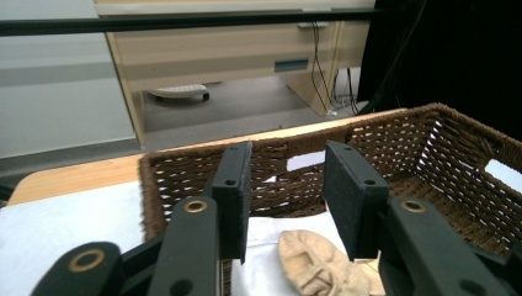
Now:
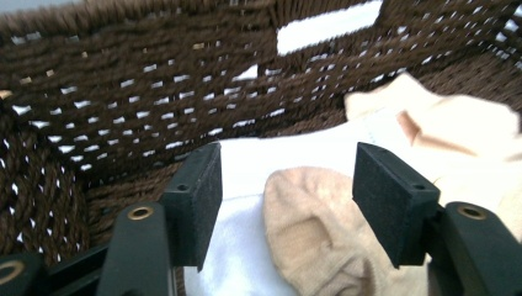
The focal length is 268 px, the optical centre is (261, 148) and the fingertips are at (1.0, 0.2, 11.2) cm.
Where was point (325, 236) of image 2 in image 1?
[310, 261]
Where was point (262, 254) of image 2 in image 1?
[276, 274]
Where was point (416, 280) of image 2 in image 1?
[361, 291]
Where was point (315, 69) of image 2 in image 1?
[307, 180]
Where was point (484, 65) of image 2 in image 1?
[411, 184]
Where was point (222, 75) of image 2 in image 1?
[257, 179]
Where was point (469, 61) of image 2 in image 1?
[402, 180]
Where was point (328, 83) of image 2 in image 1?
[314, 188]
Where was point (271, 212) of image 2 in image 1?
[282, 249]
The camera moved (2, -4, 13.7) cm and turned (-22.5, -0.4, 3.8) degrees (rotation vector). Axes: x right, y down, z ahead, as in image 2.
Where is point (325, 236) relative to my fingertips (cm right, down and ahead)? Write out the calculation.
Match in image 1: (310, 261)
Lens distortion: small
Corrected for the turn = (310, 261) rotated by (22.5, 0.4, -3.8) degrees = (312, 147)
Parallax in y = 147 - 236 = -89 px
Pixels from centre = 147 - 148 = -1 px
Depth = (focal length * move down - pixels from centre * move ahead) / parallax = (268 * (-4) - (-1) * 13.7) / (-89) = (-1072 - (-13.7)) / (-89) = -1058.3 / (-89) = 11.9 cm
Right of the camera = (x - centre x) * depth / focal length = (325 - 261) * 11.9 / 268 = 2.8 cm
Down from the camera = (y - centre y) * depth / focal length = (236 - 148) * 11.9 / 268 = 3.9 cm
Offset = (right, down, depth) - fingertips = (2.8, 3.9, 11.9) - (1.0, 0.2, 11.2) = (1.8, 3.7, 0.7) cm
If I closed now, would that point be between the fingertips? no
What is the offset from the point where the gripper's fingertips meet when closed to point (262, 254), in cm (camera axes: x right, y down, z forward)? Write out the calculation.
Match in image 1: (276, 274)
Lens distortion: small
Corrected for the turn = (276, 274) rotated by (22.5, 0.4, -3.8) degrees = (281, 159)
Parallax in y = 159 - 254 = -95 px
Pixels from centre = 159 - 148 = 11 px
Depth = (focal length * move down - pixels from centre * move ahead) / parallax = (268 * (-4) - 11 * 13.7) / (-95) = (-1072 - 150.7) / (-95) = -1222.7 / (-95) = 12.9 cm
Right of the camera = (x - centre x) * depth / focal length = (262 - 261) * 12.9 / 268 = 0.0 cm
Down from the camera = (y - centre y) * depth / focal length = (254 - 148) * 12.9 / 268 = 5.1 cm
Offset = (right, down, depth) - fingertips = (0.0, 5.1, 12.9) - (1.0, 0.2, 11.2) = (-1.0, 4.9, 1.7) cm
If I closed now, would that point be between the fingertips? no
